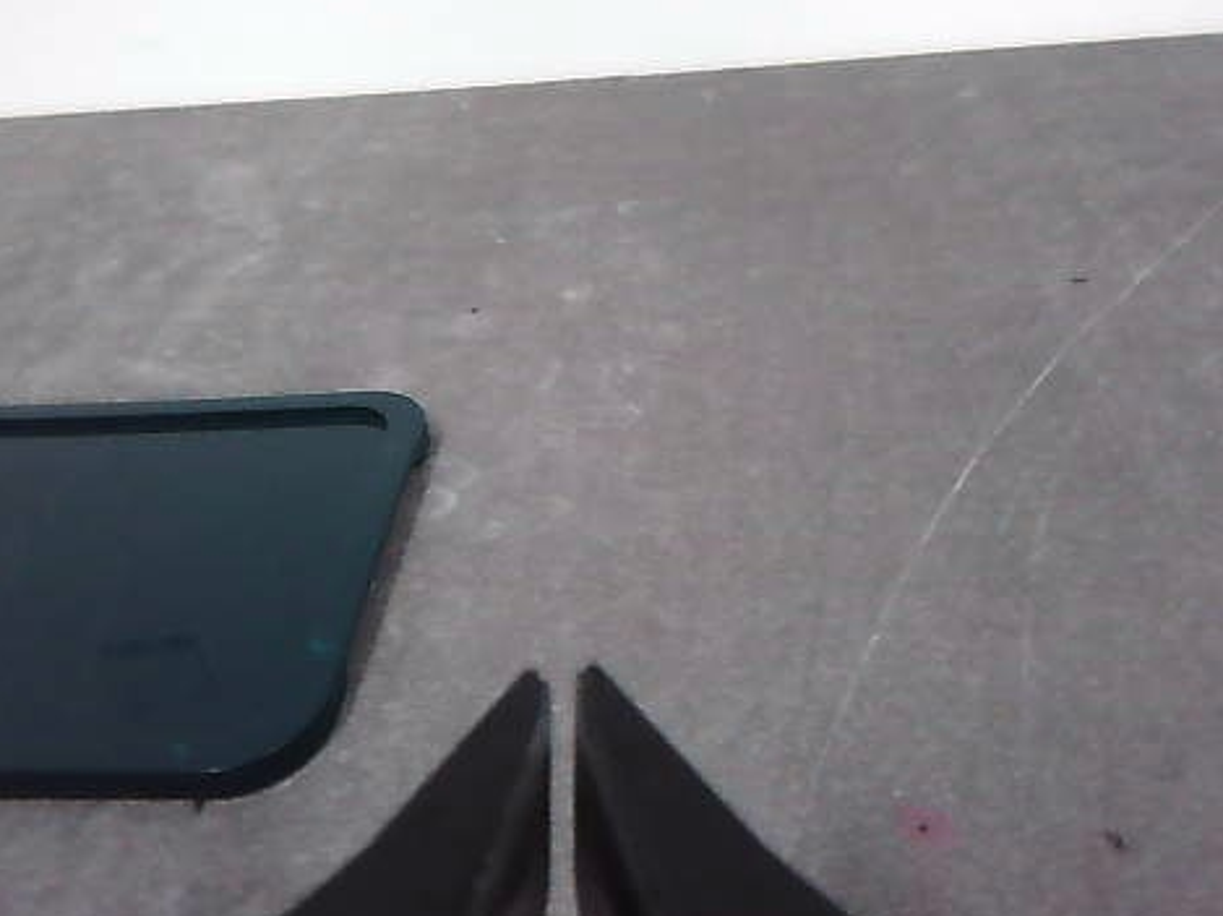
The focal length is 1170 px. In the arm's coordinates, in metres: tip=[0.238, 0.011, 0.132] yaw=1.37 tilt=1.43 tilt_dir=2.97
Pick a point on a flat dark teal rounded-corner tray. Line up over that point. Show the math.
Flat dark teal rounded-corner tray: at (40, 585)
Going straight down, the gripper lands: below the picture
Gap right in the picture ≈ -0.164 m
Gap up in the picture ≈ 0.178 m
Picture right, in the arm's axes = (cos(yaw), sin(yaw)) = (cos(1.37), sin(1.37)) = (0.199, 0.980)
Picture up, in the arm's axes = (-sin(yaw), cos(yaw)) = (-0.980, 0.199)
Move = gap right × picture right + gap up × picture up = -0.164 × (0.199, 0.980) + 0.178 × (-0.980, 0.199) = (-0.207, -0.125) m
Goal = tip + move = (0.238, 0.011) + (-0.207, -0.125) = (0.031, -0.114) m
Length of the move = √((-0.207)² + (-0.125)²) = 0.242 m
Lined up before moving (within 0.02 m)? 0.242 ≥ 0.02, so no
